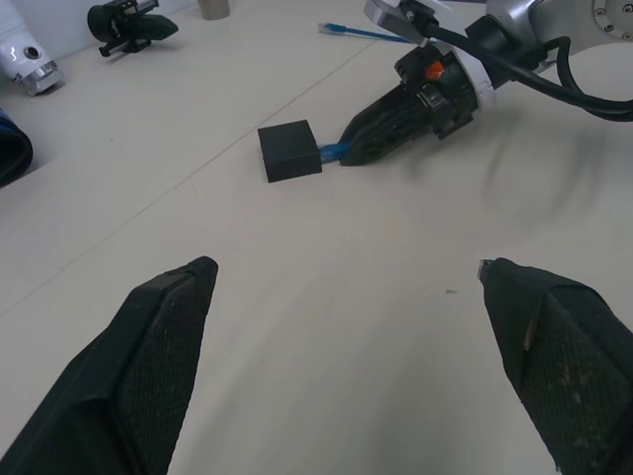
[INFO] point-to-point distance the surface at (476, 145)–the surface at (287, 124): 157 mm
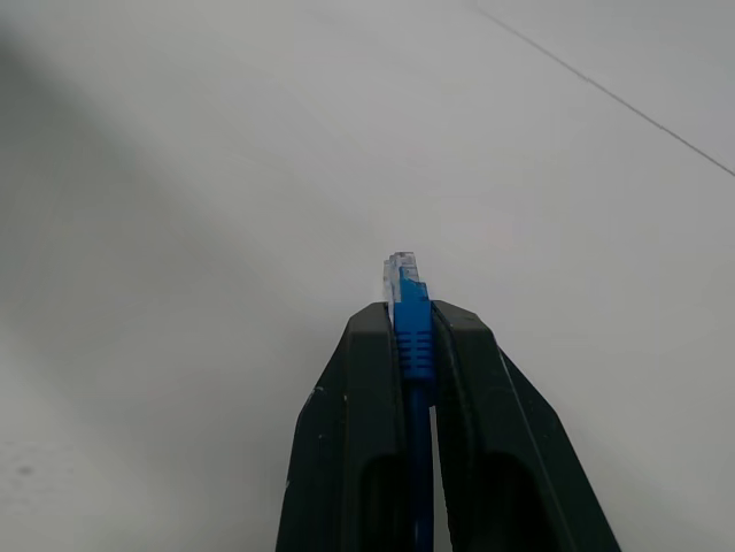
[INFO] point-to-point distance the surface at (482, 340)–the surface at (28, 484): 94 mm
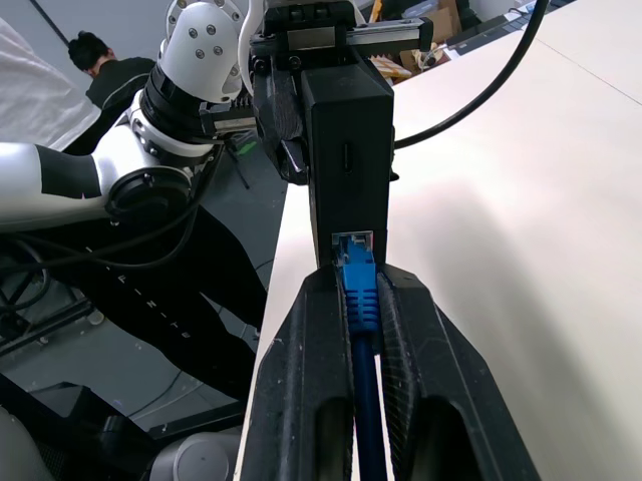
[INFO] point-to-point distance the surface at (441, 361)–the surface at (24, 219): 303 mm
